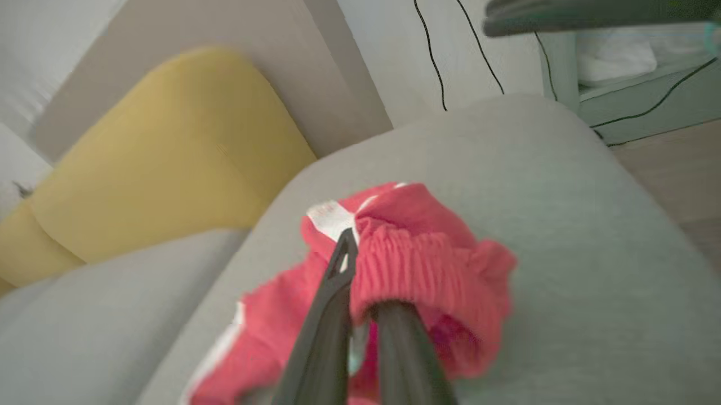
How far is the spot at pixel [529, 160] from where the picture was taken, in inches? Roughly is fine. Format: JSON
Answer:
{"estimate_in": 12}
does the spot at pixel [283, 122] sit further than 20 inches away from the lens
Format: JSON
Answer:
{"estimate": true}
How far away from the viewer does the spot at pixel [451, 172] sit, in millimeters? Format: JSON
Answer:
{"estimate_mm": 341}
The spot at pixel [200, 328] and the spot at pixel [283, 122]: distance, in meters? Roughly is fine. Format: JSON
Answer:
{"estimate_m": 0.54}
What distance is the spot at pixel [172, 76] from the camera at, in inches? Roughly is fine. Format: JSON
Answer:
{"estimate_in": 22}
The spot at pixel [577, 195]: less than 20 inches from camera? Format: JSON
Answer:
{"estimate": true}
